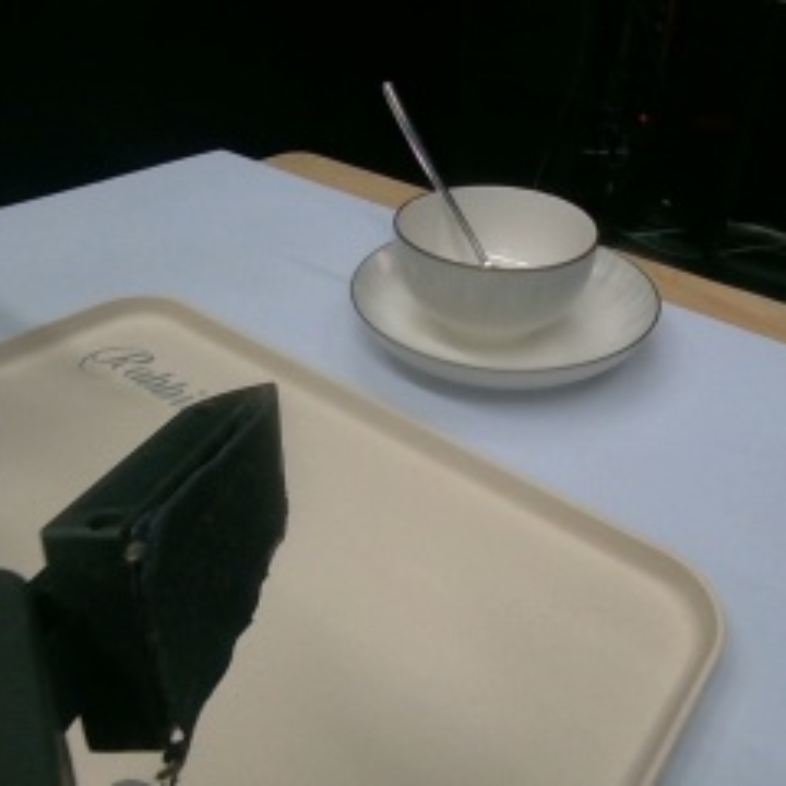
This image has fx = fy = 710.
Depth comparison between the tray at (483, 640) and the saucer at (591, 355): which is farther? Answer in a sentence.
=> The more distant is the saucer.
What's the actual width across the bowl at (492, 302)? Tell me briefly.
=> Looks like 3.9 inches.
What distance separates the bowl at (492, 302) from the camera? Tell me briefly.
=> Estimated at 14.3 inches.
